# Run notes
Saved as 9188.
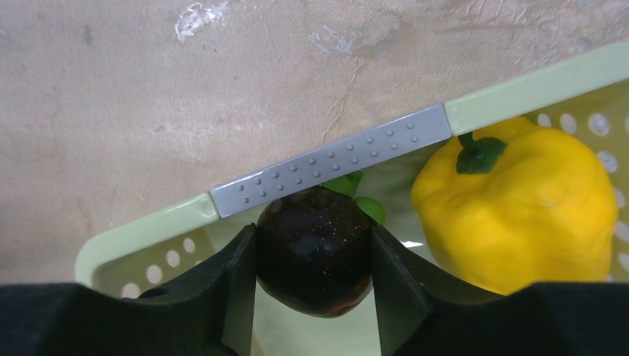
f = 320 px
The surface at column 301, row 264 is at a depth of 13.2 centimetres.
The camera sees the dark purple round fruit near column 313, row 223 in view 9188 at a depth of 13.6 centimetres.
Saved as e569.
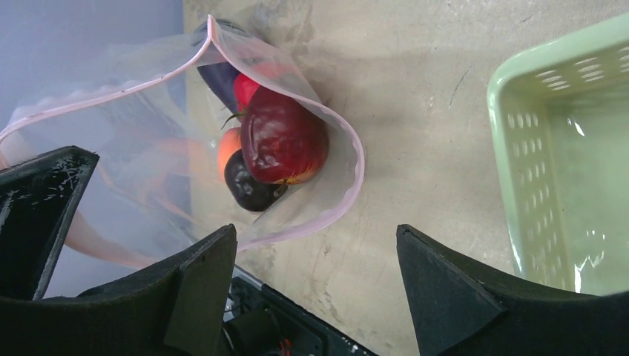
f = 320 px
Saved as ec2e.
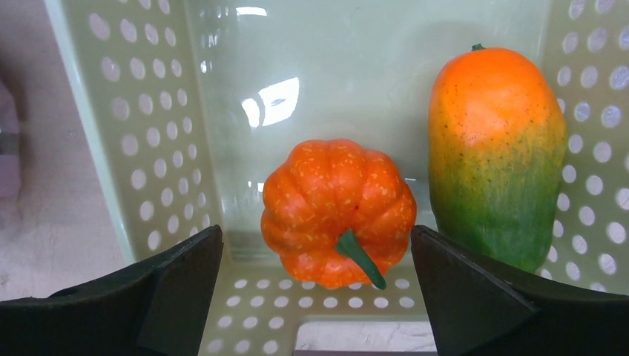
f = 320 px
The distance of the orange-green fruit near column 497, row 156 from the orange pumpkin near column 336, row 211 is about 7.3 centimetres.
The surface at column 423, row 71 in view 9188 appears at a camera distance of 17.0 centimetres.
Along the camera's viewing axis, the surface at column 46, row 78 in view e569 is 45.2 centimetres out.
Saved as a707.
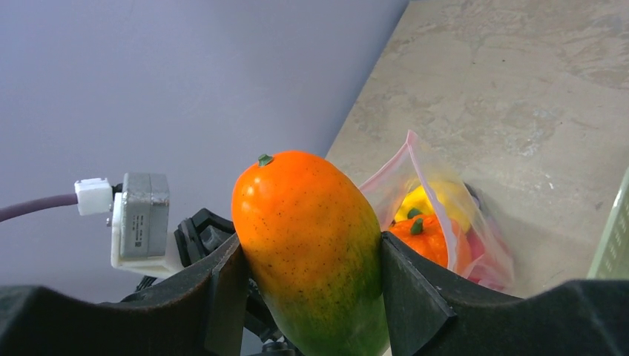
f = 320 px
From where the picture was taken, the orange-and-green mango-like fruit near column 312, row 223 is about 11.6 centimetres away.
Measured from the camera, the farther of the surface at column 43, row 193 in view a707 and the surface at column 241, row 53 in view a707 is the surface at column 241, row 53 in view a707.
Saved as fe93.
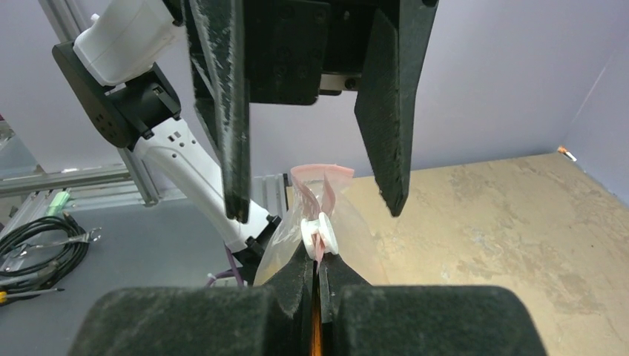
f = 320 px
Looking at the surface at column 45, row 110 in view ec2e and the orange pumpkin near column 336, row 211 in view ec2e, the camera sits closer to the orange pumpkin near column 336, row 211 in view ec2e.
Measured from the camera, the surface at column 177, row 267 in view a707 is 21.1 centimetres away.
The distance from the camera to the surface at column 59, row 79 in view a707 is 44.6 centimetres.
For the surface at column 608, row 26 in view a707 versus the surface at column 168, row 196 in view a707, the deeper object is the surface at column 608, row 26 in view a707.
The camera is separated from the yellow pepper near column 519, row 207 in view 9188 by 10.9 centimetres.
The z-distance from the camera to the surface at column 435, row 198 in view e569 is 27.2 centimetres.
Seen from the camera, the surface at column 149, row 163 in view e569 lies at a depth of 56.5 centimetres.
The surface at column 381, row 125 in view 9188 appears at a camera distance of 9.8 centimetres.
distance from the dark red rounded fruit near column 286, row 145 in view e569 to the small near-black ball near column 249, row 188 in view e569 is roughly 8.2 centimetres
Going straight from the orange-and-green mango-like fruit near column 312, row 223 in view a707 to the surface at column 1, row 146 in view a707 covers 53.4 centimetres.
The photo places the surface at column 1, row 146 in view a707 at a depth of 43.0 centimetres.
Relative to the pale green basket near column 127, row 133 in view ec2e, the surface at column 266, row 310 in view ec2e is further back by 5.5 centimetres.
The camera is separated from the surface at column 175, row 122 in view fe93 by 42.1 centimetres.
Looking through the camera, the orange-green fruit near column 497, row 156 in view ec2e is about 13.5 centimetres away.
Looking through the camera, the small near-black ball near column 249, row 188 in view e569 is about 29.3 centimetres away.
